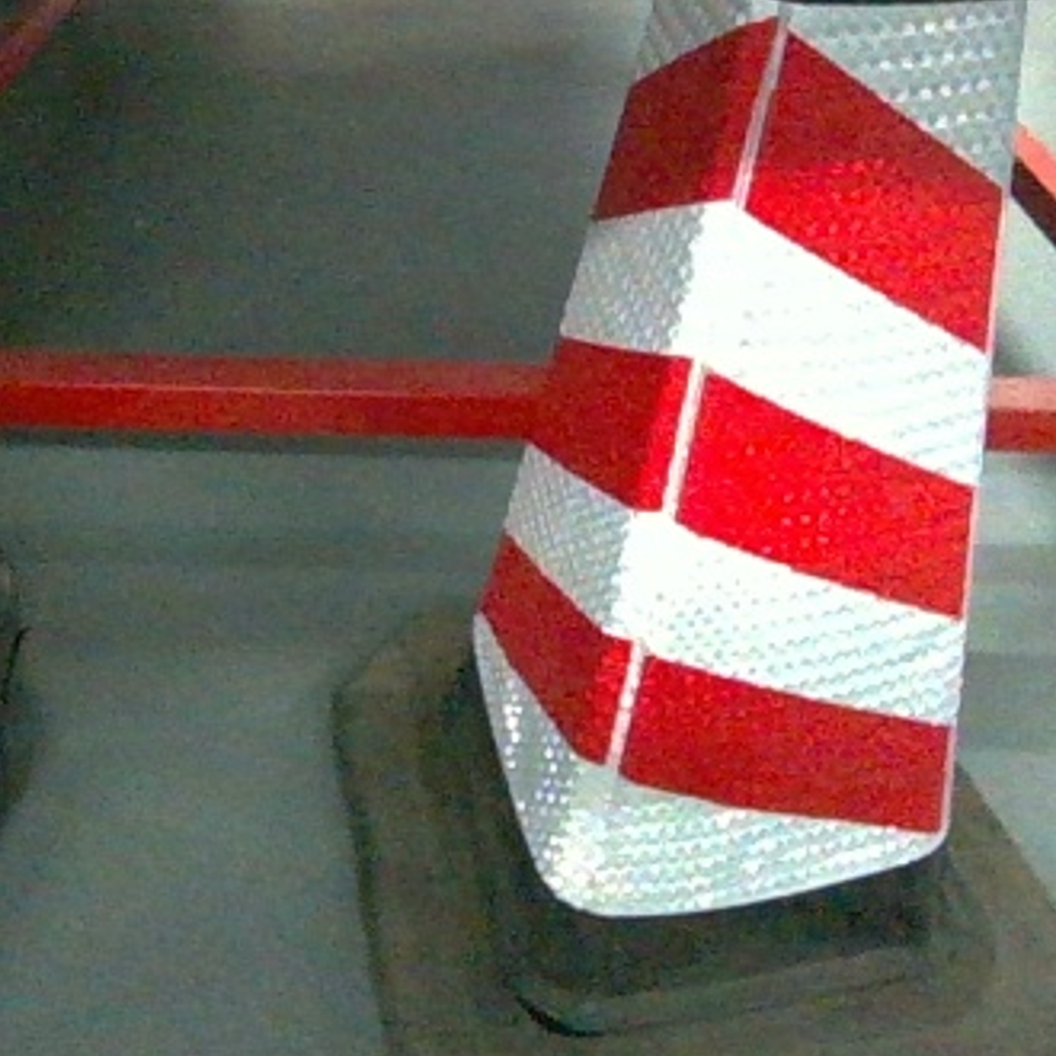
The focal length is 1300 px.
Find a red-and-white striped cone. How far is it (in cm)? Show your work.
Location: (731, 577)
Opposite edges: (595, 207), (997, 246)
Size in the image = sqrt((997 - 595)^2 + (246 - 207)^2) = 404 px
Actual size: about 16.2 cm
Depth = focal length * actual size / size in the image = 1300 * 16.2 / 404 = 52.1 cm
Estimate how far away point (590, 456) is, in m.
0.57
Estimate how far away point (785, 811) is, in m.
0.59
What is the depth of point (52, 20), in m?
1.58
